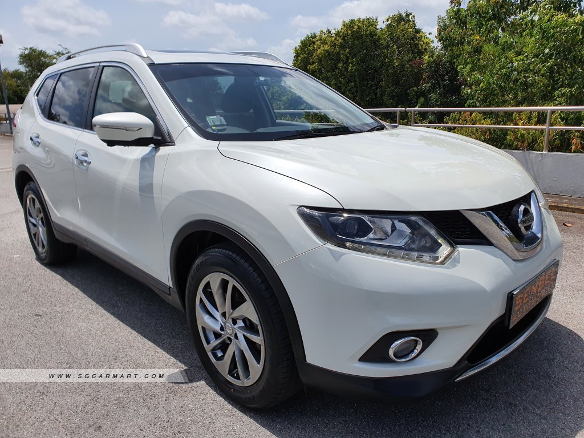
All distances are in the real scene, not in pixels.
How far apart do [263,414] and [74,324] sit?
5.53 ft

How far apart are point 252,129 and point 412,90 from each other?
133ft

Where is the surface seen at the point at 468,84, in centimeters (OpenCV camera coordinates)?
(527, -403, 1481)

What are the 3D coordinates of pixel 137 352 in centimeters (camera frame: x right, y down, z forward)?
(-94, 81, 300)

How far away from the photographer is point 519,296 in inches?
79.9

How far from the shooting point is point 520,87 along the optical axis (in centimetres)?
1098

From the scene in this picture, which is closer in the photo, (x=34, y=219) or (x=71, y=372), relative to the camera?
(x=71, y=372)

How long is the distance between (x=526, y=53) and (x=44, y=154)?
33.6 ft

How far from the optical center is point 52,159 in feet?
12.3

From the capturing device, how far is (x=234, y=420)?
2352 millimetres

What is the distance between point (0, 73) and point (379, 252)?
2873 centimetres

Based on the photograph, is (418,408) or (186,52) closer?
(418,408)

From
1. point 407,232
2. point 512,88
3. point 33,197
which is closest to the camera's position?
point 407,232

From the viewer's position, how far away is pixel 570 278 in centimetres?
387

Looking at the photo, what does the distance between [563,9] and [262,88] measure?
33.5 ft

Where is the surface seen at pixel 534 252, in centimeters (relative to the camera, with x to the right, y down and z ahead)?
(107, 15, 219)

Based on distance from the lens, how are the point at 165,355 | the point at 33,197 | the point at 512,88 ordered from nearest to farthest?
the point at 165,355 → the point at 33,197 → the point at 512,88

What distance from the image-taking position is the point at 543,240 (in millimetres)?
2320

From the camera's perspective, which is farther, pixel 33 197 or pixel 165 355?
pixel 33 197

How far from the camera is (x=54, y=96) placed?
4.09 metres

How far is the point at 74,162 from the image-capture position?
11.1 ft

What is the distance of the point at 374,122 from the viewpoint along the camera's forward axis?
3.44 m

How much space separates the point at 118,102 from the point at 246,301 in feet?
5.79
